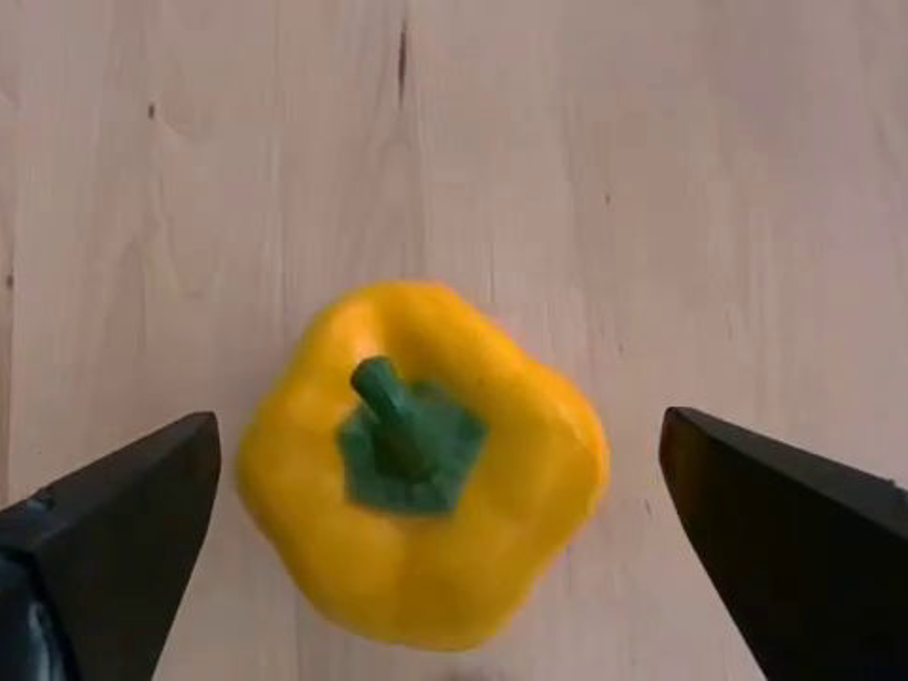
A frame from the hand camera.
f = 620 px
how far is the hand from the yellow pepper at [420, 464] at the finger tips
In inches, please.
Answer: 0.2
